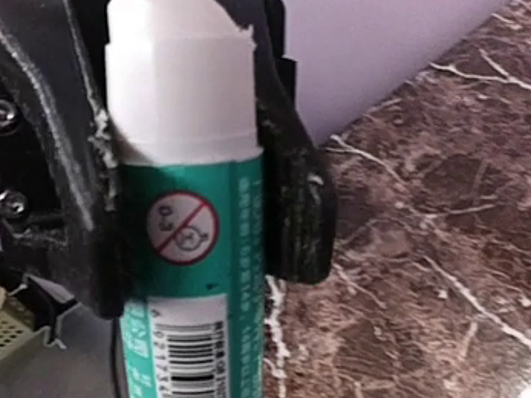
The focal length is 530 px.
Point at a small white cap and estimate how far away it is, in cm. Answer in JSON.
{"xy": [181, 60], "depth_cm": 6.4}
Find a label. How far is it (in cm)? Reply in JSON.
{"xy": [195, 314], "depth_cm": 7.1}
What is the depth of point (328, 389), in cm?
38.6
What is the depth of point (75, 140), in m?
0.068
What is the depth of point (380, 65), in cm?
65.2
